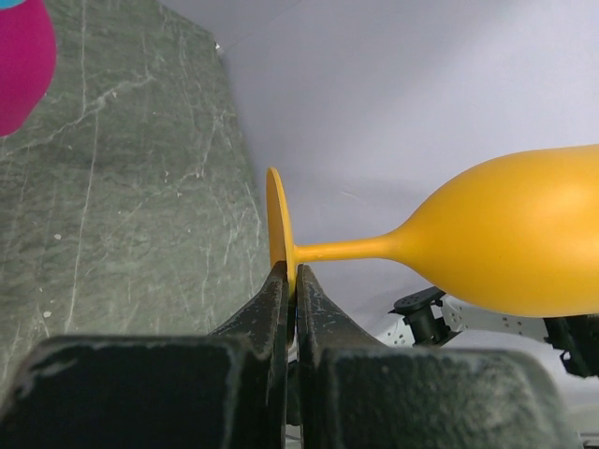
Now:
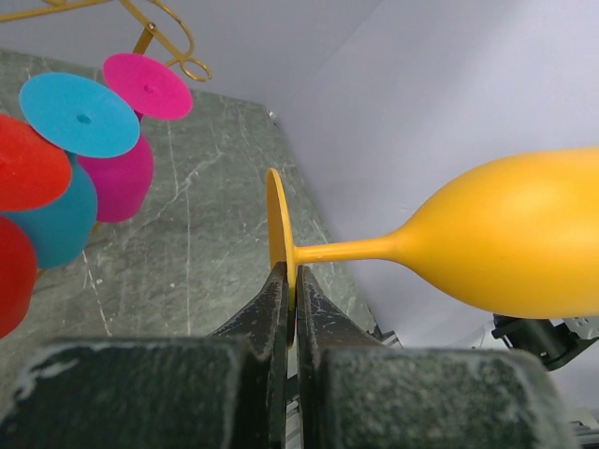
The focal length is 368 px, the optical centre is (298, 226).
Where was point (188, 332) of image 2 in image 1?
[72, 302]
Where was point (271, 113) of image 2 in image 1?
[218, 46]
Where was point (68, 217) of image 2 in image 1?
out of view
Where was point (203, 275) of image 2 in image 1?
[104, 229]
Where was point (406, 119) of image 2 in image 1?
[371, 96]
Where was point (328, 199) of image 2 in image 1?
[265, 163]
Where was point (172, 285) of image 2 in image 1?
[57, 237]
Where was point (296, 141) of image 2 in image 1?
[241, 88]
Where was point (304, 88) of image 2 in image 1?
[263, 28]
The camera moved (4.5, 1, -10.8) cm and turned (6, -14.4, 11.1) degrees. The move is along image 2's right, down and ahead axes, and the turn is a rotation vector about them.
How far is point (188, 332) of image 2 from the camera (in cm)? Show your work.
In image 1: (72, 302)
Lens distortion: small
Without the rotation = (72, 302) rotated by (-6, 14.4, -11.1) degrees = (199, 364)
Shift in y = 364 − 332 = 32 px
Pixels from centre = 364 − 226 = 138 px
Depth = (focal length × move down − pixels from centre × move ahead) ÷ shift = (368 × 1 − 138 × (-10.8)) ÷ 32 = (368 − (-1490.4)) ÷ 32 = 1858.4 ÷ 32 = 58.1 cm
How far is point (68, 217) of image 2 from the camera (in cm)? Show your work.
In image 1: out of view, so can't triangulate
Depth ≈ 30.5 cm
